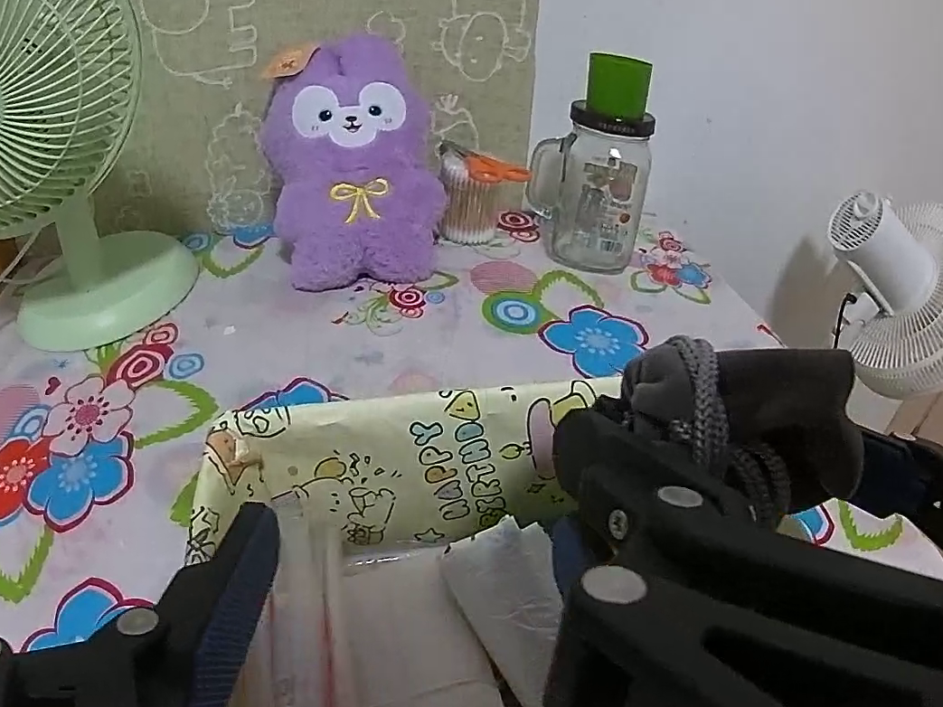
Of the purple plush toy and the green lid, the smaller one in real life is the green lid.
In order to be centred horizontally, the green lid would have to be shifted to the left.
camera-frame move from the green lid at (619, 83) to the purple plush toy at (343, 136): 0.213m to the left, 0.044m down and 0.028m forward
